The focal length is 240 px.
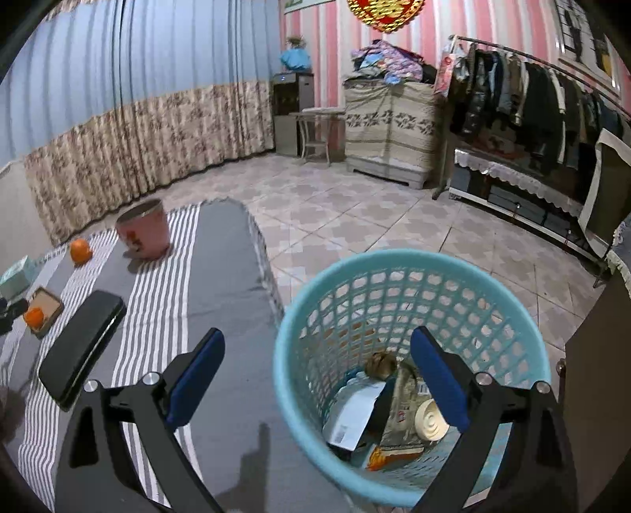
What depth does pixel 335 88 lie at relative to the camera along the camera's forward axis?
214.5 cm

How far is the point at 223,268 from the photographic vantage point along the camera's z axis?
0.883ft

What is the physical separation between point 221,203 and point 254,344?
12.33 inches

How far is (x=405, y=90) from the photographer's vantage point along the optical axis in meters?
1.376

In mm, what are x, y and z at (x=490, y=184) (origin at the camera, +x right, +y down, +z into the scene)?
(1270, -550, 1391)

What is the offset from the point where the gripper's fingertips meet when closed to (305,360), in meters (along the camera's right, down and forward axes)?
(-0.011, 0.054, 0.077)

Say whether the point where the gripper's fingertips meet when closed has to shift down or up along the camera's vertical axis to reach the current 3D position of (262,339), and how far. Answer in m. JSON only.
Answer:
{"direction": "down", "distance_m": 0.031}

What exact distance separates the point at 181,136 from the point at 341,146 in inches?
65.50

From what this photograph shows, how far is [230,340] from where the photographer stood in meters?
0.191

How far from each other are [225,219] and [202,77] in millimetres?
2457

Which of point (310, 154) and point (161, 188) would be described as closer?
point (161, 188)

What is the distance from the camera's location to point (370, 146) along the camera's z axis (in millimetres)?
1812

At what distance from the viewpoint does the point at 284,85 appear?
217.9cm

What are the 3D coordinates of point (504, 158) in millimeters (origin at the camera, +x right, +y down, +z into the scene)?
(1496, -805, 1381)

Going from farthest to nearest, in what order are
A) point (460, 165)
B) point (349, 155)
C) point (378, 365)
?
point (349, 155) > point (460, 165) > point (378, 365)

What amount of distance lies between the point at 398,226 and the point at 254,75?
7.766 feet

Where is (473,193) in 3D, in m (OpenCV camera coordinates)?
(1.188, -0.498, 1.516)

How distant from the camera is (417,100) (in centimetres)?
137.1

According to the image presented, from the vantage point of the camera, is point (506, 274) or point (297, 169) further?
point (297, 169)

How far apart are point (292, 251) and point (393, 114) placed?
52.55 inches

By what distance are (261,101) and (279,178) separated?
1.248m

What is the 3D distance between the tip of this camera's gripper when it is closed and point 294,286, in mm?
814

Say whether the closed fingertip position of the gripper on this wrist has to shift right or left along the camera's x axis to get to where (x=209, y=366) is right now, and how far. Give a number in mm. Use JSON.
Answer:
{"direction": "left", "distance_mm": 46}

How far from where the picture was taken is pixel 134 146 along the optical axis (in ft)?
5.167

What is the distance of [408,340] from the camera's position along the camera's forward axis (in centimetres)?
31.8

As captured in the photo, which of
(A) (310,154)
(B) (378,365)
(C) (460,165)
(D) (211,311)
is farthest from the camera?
(A) (310,154)

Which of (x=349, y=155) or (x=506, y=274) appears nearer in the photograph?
(x=506, y=274)
